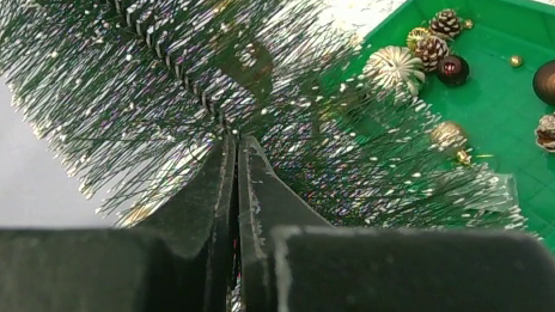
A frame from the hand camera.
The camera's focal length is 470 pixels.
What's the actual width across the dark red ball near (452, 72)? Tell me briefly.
I'd put it at 3.5 cm.
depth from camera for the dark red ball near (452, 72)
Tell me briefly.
Looks like 54.9 cm.
